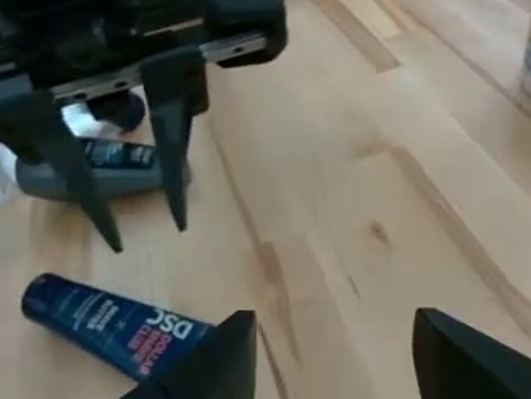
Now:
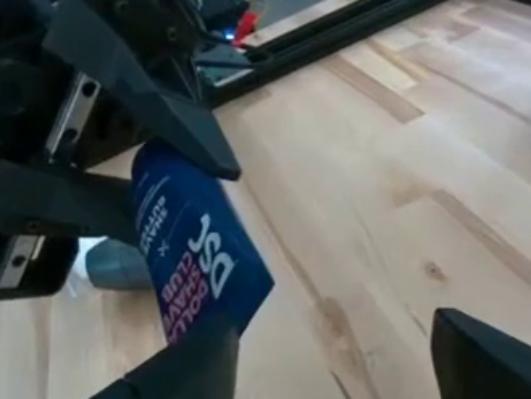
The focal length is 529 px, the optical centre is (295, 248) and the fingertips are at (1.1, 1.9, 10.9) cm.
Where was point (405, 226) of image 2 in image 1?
[360, 181]
